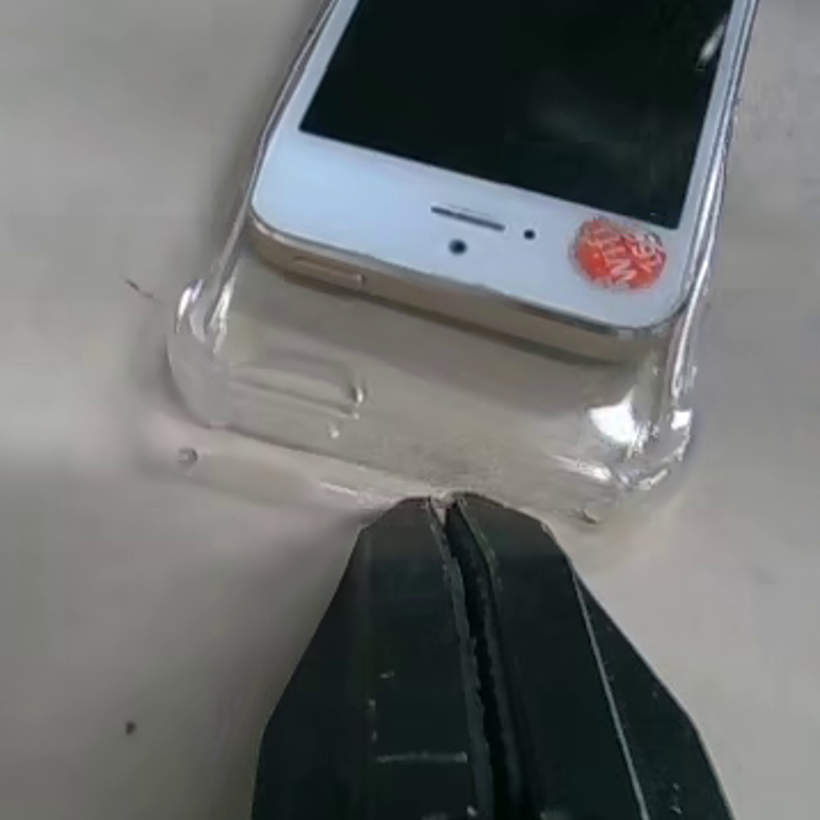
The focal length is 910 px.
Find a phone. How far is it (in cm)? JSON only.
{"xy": [491, 152], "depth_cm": 11.6}
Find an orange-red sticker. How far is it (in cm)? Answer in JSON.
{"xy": [619, 255], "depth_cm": 10.9}
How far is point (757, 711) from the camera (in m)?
0.09
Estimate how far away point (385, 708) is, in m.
0.06
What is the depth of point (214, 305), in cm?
11.3
